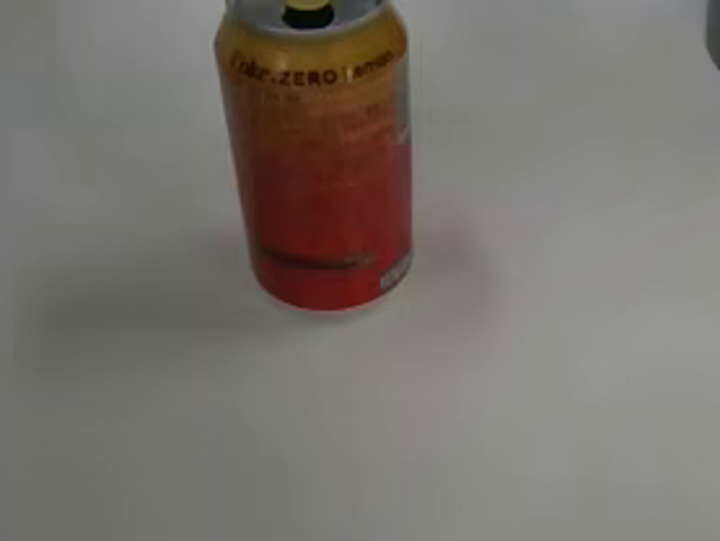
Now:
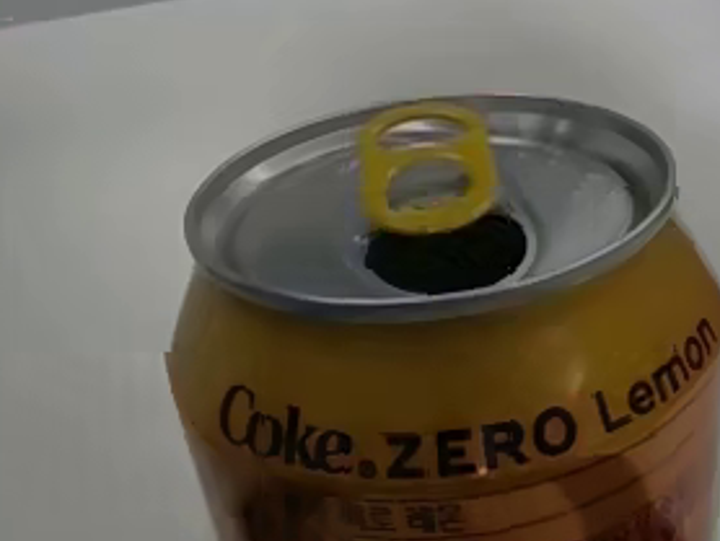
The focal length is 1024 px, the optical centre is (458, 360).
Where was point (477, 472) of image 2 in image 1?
[305, 85]
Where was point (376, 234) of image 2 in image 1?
[287, 8]
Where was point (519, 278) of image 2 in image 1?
[329, 28]
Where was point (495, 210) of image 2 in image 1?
[327, 4]
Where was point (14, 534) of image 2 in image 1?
[106, 135]
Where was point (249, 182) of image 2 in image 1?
out of view
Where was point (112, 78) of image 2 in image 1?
out of view
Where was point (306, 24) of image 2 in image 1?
out of view
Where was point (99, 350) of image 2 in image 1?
[149, 43]
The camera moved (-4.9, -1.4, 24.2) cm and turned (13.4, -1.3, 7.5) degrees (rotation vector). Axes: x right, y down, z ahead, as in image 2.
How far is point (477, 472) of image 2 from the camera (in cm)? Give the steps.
In image 1: (305, 85)
Lens distortion: small
Corrected for the turn = (305, 85) rotated by (-13.4, 1.3, -7.5) degrees = (315, 350)
Parallax in x = 315 - 477 = -162 px
Pixels from centre = 315 - 458 = -143 px
Depth = (focal length * move right - pixels from centre * move ahead) / parallax = (1024 * (-4.9) - (-143) * 24.2) / (-162) = (-5017.6 - (-3460.6)) / (-162) = -1557 / (-162) = 9.6 cm
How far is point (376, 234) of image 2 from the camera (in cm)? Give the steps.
In image 1: (287, 8)
Lens distortion: small
Corrected for the turn = (287, 8) rotated by (-13.4, 1.3, -7.5) degrees = (291, 282)
Parallax in x = 291 - 376 = -85 px
Pixels from centre = 291 - 458 = -167 px
Depth = (focal length * move right - pixels from centre * move ahead) / parallax = (1024 * (-4.9) - (-167) * 24.2) / (-85) = (-5017.6 - (-4041.4)) / (-85) = -976.2 / (-85) = 11.5 cm
